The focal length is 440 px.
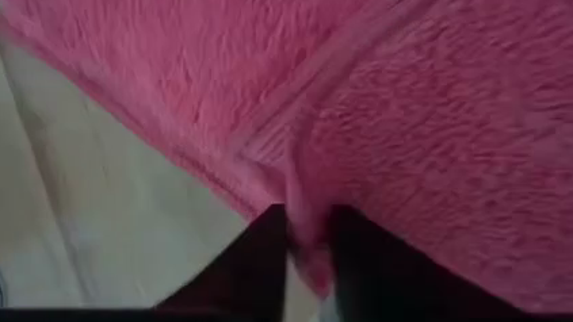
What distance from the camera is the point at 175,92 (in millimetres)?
127

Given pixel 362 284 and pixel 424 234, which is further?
pixel 424 234

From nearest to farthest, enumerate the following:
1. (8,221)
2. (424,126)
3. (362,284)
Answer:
(362,284)
(424,126)
(8,221)

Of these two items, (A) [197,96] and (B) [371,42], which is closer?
(B) [371,42]

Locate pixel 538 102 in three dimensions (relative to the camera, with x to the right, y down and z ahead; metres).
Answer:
(0.056, -0.013, 0.098)

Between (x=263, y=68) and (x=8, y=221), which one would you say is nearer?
(x=263, y=68)

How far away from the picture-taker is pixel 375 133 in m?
0.110

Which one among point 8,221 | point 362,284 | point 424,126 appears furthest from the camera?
point 8,221

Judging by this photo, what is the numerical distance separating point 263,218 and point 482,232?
0.186ft

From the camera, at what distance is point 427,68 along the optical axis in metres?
0.101

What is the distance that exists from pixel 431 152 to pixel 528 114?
0.023m

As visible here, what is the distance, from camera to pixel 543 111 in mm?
98

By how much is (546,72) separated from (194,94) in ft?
0.289

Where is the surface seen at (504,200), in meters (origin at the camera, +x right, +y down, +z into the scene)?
(0.052, 0.010, 0.107)

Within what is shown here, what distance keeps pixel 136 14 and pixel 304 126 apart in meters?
0.058

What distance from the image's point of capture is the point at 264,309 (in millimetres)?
61

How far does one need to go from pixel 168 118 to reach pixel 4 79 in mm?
73

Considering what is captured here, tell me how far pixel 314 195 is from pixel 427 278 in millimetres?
54

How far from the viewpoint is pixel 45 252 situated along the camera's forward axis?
7.09 inches

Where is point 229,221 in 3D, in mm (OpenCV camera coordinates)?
(-19, 20, 145)

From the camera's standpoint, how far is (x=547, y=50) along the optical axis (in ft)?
0.311

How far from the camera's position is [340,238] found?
9.6 cm

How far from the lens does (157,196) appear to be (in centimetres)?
15.2
